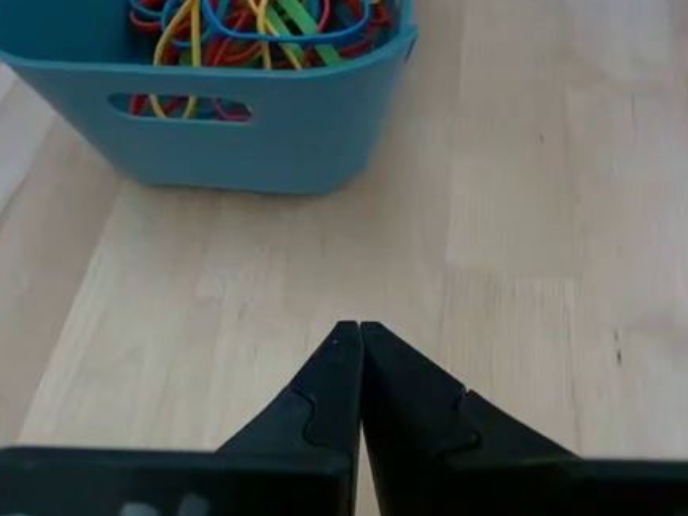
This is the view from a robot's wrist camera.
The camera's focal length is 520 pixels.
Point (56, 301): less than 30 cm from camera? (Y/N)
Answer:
Y
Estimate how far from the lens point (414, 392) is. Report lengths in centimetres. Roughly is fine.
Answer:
About 7 cm from the camera.
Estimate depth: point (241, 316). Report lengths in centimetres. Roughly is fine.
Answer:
Somewhere near 19 cm.
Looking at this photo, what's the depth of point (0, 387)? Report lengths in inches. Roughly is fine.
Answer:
Roughly 7 in.
